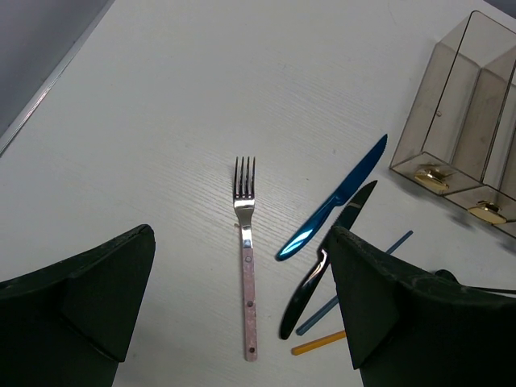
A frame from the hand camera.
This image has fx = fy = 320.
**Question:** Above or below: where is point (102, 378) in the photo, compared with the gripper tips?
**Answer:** below

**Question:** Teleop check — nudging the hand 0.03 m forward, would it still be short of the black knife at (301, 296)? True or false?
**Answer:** true

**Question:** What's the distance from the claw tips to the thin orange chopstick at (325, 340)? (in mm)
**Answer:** 257 mm

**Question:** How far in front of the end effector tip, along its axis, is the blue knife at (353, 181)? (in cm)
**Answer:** 17.9 cm

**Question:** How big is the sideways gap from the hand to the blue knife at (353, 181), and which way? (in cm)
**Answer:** right 12.8 cm

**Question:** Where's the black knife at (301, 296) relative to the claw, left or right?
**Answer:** right

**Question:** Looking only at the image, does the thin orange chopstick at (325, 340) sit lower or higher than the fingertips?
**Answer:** lower

